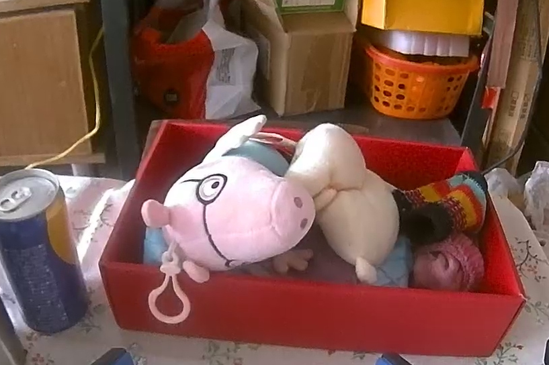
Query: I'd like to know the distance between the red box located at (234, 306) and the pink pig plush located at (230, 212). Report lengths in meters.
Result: 0.077 m.
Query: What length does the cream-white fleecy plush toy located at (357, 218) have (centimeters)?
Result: 9.7 cm.
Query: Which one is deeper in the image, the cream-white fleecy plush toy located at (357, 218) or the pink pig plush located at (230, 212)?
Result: The cream-white fleecy plush toy.
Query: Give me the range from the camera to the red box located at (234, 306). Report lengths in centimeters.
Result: 32.8 cm.
